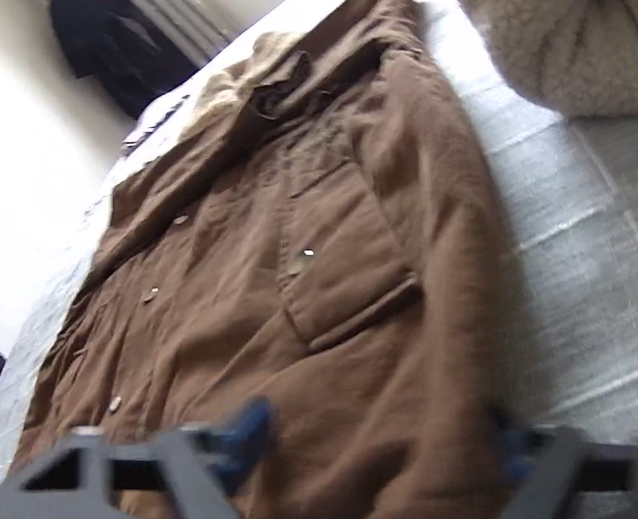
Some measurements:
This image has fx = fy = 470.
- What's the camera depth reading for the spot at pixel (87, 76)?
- 93.4 inches.
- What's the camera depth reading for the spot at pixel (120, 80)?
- 92.8 inches.
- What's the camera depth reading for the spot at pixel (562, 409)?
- 4.8 inches.
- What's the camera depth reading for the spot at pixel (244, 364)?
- 8.2 inches.
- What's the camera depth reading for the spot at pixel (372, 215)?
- 8.5 inches.
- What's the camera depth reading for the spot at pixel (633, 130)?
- 6.5 inches.
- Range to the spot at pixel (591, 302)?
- 5.4 inches.
